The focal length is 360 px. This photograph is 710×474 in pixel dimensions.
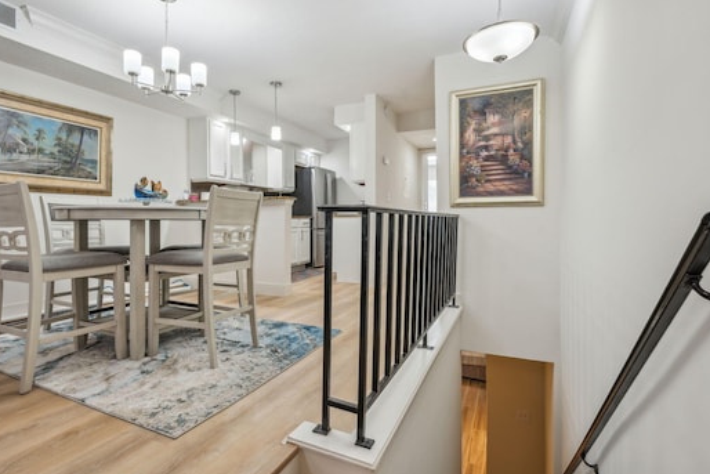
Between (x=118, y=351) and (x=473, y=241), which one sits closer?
(x=118, y=351)

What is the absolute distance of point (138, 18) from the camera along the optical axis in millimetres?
2592

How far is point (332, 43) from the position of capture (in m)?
3.09

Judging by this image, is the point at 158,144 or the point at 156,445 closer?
the point at 156,445

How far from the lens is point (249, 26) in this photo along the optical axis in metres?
2.78

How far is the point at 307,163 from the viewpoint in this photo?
6.56 metres

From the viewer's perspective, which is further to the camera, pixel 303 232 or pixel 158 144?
pixel 303 232

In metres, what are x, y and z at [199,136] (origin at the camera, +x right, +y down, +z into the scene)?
(-1.94, -1.26, 4.27)

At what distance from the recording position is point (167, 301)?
2737 mm

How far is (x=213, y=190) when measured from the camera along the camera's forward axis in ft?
5.64

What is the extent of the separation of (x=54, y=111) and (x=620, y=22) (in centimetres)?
407

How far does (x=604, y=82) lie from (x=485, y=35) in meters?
0.73

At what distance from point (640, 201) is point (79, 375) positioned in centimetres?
247

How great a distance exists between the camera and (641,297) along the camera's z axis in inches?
49.3

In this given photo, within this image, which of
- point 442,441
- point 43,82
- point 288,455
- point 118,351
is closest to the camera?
point 288,455

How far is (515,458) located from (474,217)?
2.75 metres

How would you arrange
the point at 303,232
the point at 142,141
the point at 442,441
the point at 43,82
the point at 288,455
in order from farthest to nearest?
the point at 303,232 > the point at 142,141 > the point at 43,82 > the point at 442,441 > the point at 288,455

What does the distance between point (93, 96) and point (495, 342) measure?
4448mm

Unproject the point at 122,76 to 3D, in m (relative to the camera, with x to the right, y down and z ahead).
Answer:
(-2.13, -1.47, 3.09)

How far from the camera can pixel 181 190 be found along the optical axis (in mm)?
4297

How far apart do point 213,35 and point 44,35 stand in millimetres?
1232

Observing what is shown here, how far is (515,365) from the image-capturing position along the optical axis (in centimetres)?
399

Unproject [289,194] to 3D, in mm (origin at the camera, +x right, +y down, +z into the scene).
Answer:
(-1191, -779, 6273)
